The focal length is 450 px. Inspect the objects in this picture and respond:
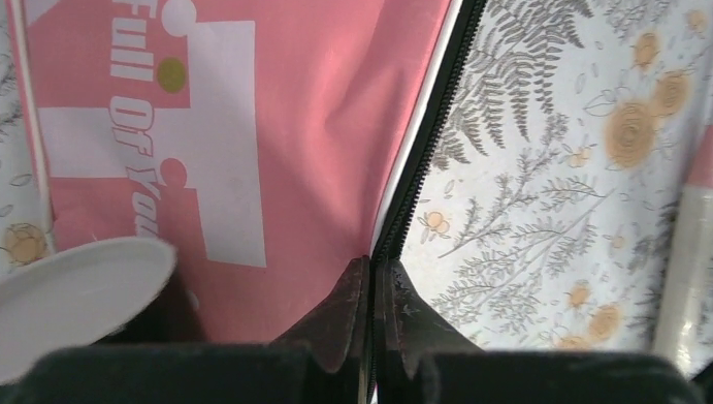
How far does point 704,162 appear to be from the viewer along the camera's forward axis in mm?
296

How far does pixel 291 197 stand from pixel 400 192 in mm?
43

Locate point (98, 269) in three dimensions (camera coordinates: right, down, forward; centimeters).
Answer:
(-9.7, 2.5, 17.2)

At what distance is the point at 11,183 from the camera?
213mm

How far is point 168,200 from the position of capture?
0.600ft

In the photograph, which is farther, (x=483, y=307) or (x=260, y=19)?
(x=483, y=307)

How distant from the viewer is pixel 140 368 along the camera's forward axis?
34mm

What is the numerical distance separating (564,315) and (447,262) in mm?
109

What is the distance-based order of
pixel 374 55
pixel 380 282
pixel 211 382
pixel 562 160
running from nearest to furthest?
pixel 211 382, pixel 380 282, pixel 374 55, pixel 562 160

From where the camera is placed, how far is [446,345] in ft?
0.253

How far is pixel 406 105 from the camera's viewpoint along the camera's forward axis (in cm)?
13.2

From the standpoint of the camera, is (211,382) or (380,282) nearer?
(211,382)

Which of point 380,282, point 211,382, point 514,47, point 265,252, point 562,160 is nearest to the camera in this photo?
point 211,382

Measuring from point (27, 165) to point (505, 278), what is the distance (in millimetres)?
272

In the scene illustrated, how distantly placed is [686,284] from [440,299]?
0.193 meters

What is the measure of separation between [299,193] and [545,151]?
0.623 ft

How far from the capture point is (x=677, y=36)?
0.285m

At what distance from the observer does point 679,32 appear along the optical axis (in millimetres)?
285

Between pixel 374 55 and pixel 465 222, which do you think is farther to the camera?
pixel 465 222

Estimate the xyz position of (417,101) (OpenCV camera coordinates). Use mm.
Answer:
(18, -29, 130)

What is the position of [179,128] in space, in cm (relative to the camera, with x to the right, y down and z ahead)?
(-6.7, -2.8, 17.4)

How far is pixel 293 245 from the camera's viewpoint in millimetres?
161

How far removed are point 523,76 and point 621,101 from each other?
79 mm
